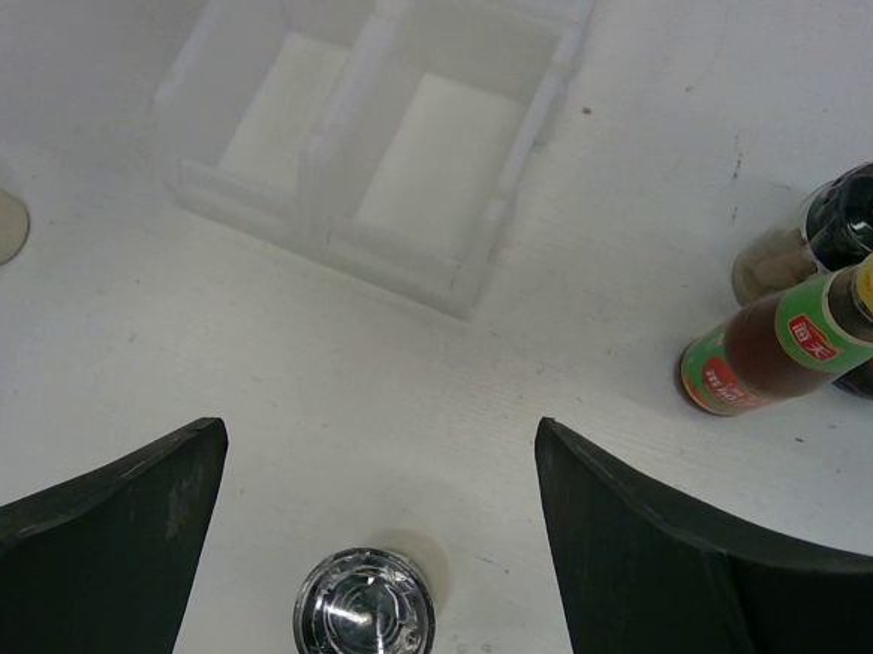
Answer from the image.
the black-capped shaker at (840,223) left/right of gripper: right
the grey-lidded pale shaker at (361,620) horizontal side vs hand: left
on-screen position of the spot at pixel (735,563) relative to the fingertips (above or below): below
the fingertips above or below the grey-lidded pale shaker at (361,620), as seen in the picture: above
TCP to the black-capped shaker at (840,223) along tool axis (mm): 154
